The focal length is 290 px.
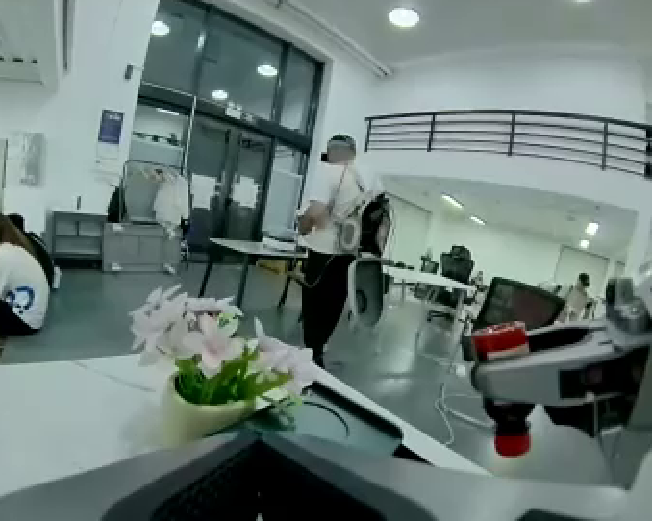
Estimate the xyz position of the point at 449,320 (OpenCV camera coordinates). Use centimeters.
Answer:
(201.9, 93.1, 468.7)

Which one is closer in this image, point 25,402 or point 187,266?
point 25,402

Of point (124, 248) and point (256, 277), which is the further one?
point (256, 277)

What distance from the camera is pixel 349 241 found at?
1741 mm

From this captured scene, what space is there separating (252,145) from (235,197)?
102.1 centimetres

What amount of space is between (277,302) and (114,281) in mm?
2025

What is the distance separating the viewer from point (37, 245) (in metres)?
1.807

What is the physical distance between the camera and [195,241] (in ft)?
14.902

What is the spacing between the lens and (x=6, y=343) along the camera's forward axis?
112.8cm

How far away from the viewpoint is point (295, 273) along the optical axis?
11.196 ft

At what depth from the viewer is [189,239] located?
445.1 centimetres

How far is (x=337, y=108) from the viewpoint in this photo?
5.651 meters

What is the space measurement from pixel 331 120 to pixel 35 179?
5109 mm

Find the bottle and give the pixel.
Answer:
(514, 443)

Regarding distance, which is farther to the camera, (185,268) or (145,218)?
(185,268)

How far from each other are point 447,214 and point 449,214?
4.3 centimetres

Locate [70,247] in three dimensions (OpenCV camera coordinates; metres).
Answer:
(-3.278, -0.251, 2.869)

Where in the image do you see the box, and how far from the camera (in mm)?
(356, 418), 337 mm

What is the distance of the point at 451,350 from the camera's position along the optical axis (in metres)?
3.258
